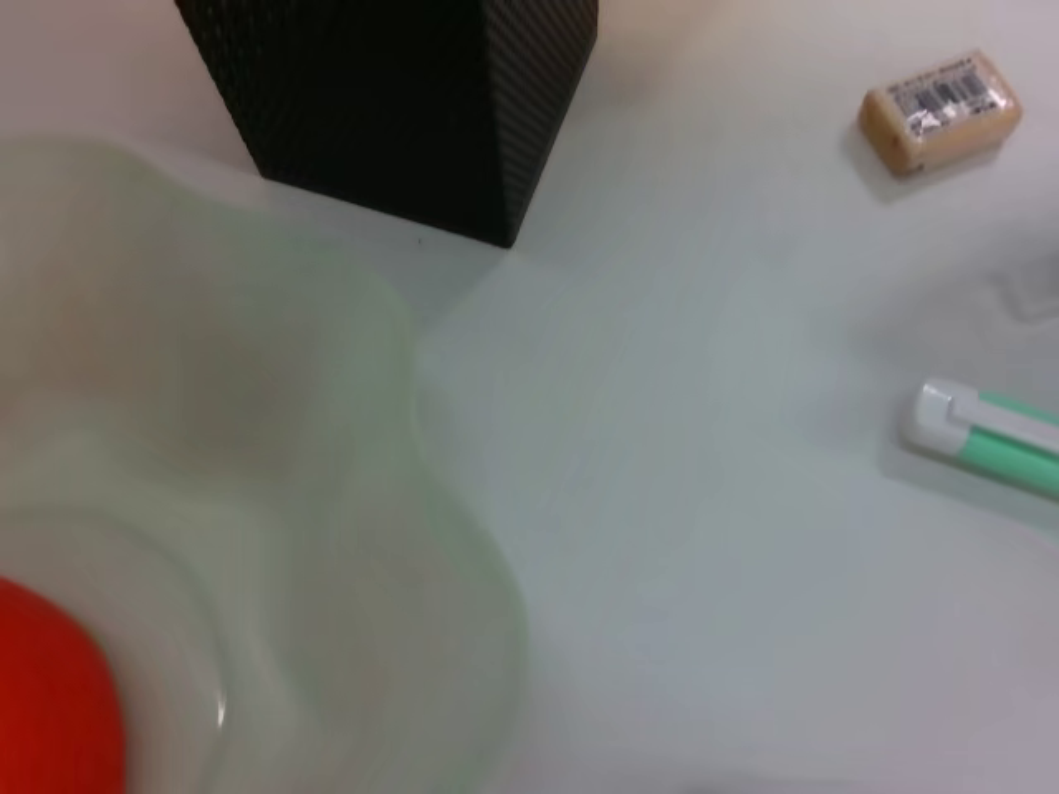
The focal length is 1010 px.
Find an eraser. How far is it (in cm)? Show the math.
Pixel: (942, 113)
Opposite edges: (923, 73), (957, 164)
Apparent span = √((957 - 923)² + (164 - 73)²) = 97 px
True span ≈ 2.5 cm
Depth = focal length · true span / apparent span = 1010 · 2.5 / 97 = 26.0 cm
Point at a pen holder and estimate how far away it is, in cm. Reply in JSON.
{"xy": [399, 100], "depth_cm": 21.3}
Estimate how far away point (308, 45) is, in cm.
20.7
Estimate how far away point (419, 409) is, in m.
0.25
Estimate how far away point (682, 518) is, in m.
0.23
